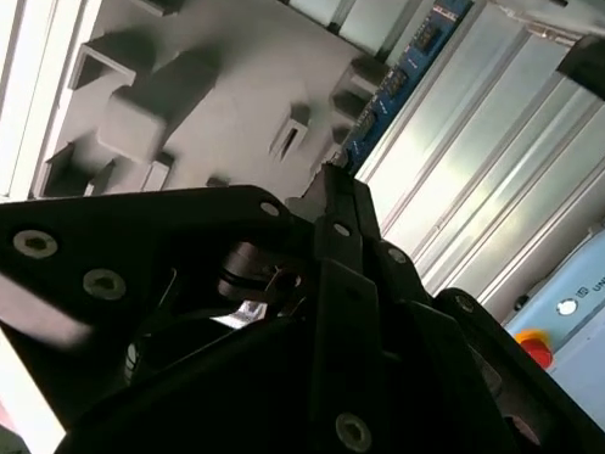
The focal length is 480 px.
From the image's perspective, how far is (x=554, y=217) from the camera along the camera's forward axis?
402 millimetres

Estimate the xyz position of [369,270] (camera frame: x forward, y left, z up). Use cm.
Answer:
(12.5, -1.7, -1.1)

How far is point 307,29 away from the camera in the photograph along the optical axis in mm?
332

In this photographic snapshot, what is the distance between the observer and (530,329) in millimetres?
409

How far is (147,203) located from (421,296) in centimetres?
6.7

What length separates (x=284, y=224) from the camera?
0.11m

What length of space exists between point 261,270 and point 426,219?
0.32 metres

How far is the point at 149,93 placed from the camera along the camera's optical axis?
0.24m

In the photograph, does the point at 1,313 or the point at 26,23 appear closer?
the point at 1,313

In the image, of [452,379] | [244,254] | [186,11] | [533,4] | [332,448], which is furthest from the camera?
[186,11]

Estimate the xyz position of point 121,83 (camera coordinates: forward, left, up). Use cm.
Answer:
(35.4, 13.3, 10.5)

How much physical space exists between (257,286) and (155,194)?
0.03 metres

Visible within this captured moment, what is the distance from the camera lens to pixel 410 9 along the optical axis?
328 mm

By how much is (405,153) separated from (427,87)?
0.05 meters

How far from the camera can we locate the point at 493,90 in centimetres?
35.3

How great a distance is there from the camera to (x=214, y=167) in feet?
1.26

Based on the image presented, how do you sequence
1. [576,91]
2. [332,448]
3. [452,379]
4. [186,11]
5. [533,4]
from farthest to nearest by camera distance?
[576,91] → [186,11] → [533,4] → [452,379] → [332,448]

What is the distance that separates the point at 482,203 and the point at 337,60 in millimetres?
169

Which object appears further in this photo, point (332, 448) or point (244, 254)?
point (244, 254)

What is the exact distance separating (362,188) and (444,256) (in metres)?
0.29

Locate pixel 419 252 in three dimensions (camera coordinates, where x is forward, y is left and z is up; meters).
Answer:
(0.424, -0.103, -0.023)

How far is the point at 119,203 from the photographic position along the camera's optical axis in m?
0.09
